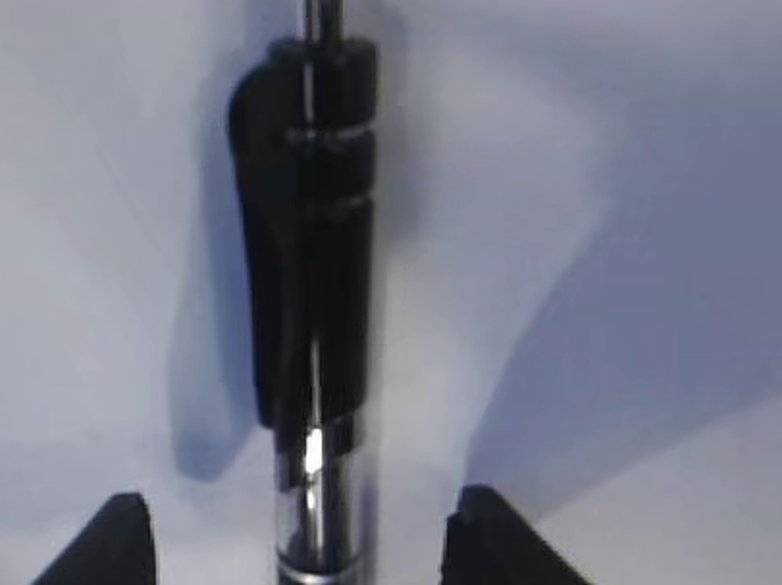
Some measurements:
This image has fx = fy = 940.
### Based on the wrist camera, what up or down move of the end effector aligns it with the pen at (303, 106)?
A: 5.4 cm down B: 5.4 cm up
B: 5.4 cm up

